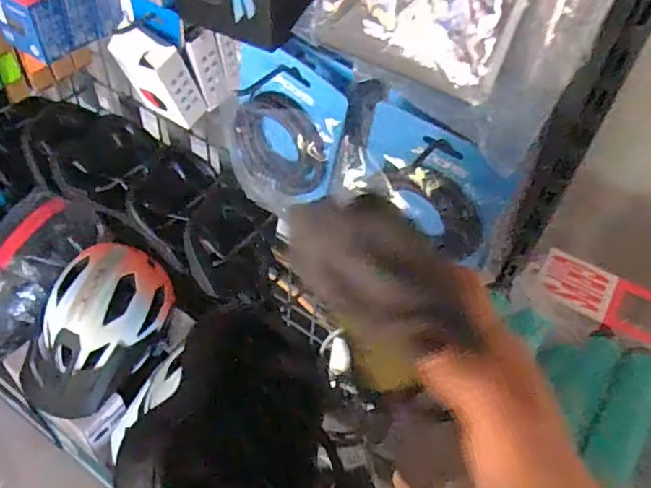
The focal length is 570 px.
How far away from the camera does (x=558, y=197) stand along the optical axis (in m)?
0.588

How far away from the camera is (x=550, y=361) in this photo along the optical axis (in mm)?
477

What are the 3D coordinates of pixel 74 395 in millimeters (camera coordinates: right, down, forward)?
(-442, 266, 981)

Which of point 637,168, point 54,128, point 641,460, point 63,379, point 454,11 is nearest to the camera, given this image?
point 454,11

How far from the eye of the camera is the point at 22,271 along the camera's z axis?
3.416ft

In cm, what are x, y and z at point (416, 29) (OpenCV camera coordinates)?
(5.0, -11.9, 31.5)

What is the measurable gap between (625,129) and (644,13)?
0.275 meters

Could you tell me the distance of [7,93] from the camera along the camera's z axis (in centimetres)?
76.3

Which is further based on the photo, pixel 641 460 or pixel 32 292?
pixel 32 292

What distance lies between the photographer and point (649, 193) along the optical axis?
713 mm

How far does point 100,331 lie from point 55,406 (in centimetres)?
17.5

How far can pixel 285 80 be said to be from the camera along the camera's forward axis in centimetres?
53.7

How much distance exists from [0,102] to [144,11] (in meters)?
0.327

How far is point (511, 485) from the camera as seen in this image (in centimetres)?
25.4

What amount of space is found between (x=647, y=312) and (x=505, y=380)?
397 mm

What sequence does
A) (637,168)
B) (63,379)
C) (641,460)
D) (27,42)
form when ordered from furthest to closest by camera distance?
(63,379) > (637,168) > (27,42) > (641,460)

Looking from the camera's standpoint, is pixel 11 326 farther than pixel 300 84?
Yes

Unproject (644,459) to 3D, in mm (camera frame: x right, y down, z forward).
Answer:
(225, 152, 405)

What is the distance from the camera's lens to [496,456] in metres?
0.251

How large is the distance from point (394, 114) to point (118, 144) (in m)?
0.514

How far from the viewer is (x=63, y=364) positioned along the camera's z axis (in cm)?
96.1

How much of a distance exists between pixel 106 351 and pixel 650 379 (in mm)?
811

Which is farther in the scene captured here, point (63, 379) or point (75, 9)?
point (63, 379)
